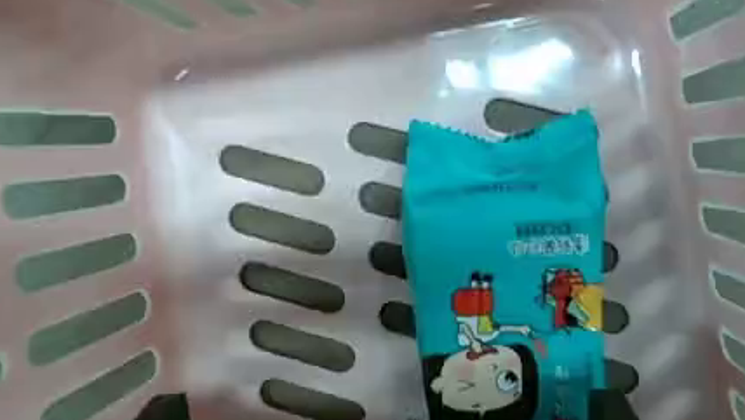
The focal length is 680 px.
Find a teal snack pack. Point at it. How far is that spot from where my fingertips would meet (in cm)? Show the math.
Where the fingertips would meet: at (395, 396), depth ~ 15.6 cm
Teal snack pack: at (507, 330), depth ~ 16.6 cm
Ahead = object depth - fingertip depth = 16.6 - 15.6 = 1.0 cm
Right of the fingertips ~ 2.7 cm
Down from the fingertips ~ -1.3 cm
Total distance = sqrt(ahead**2 + right**2 + down**2) = sqrt(1.0**2 + 2.7**2 + (-1.3)**2) = 3.2 cm
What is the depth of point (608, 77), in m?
0.196
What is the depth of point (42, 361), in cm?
14.9
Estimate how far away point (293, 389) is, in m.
0.206
